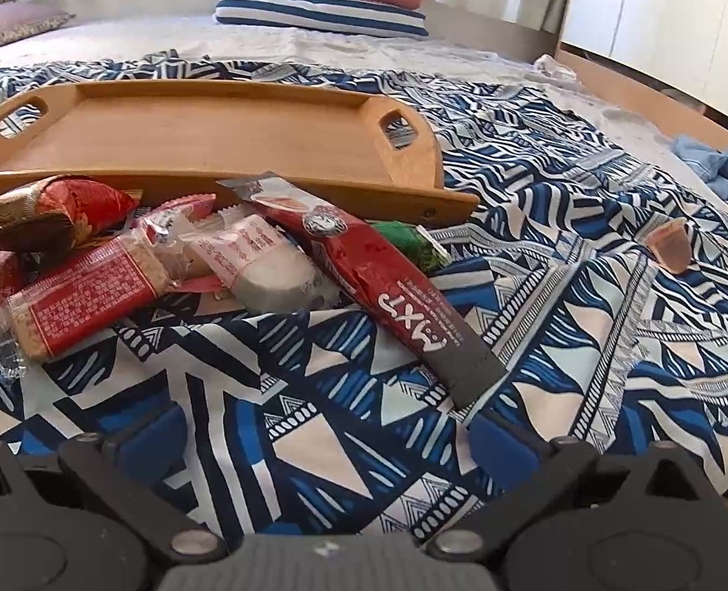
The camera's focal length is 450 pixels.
Tell me how far into the scene the spot at pixel (297, 438) sits, measured from the camera. Use a full sentence.
The z-distance from the camera to the spot at pixel (297, 438) is 14.3 centimeters.
Determine whether the spot at pixel (553, 235) or the spot at pixel (22, 205) is closer to the camera. Use a full sentence.
Between the spot at pixel (553, 235) and the spot at pixel (22, 205), the one that comes first in depth is the spot at pixel (22, 205).
Which is the more faraway one, the spot at pixel (678, 461) or the spot at pixel (180, 3)? Use a full sentence.
Comparing how far the spot at pixel (678, 461) and the spot at pixel (180, 3) are from the camera, the farther is the spot at pixel (180, 3).
If you measured straight from the spot at pixel (180, 3) to the spot at pixel (297, 438) with a ruler, what would you get? Reply in plain English.
Straight-line distance, the spot at pixel (180, 3) to the spot at pixel (297, 438): 180.3 centimeters.
nearer the camera? the spot at pixel (546, 42) or the spot at pixel (3, 302)
Use a full sentence.
Between the spot at pixel (546, 42) and the spot at pixel (3, 302), the one closer to the camera is the spot at pixel (3, 302).
The spot at pixel (546, 42) to the spot at pixel (678, 461), how far? Use a full sentence.
The segment joining the spot at pixel (546, 42) and the spot at pixel (678, 461) has a length of 201.5 centimeters.
